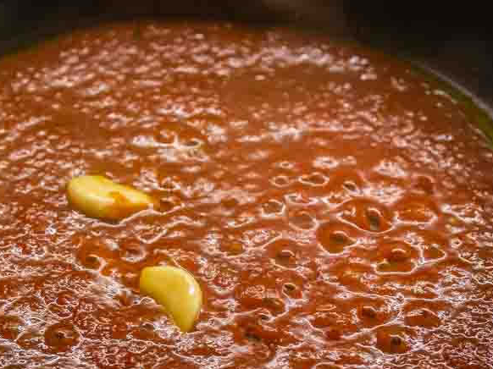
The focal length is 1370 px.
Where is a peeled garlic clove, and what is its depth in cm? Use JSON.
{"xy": [105, 197], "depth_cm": 43.5}
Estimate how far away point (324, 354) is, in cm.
39.8
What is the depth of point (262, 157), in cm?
45.9
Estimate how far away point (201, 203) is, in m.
0.441
